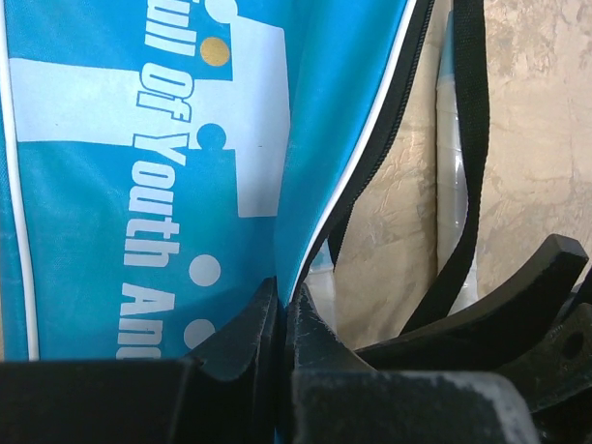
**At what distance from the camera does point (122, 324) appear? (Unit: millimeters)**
151 mm

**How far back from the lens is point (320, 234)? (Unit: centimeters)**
13.6 cm

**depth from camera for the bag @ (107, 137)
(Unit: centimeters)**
14.7 cm

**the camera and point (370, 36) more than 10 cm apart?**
Yes

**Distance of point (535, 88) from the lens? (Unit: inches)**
12.7 in

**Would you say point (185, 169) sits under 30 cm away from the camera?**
Yes

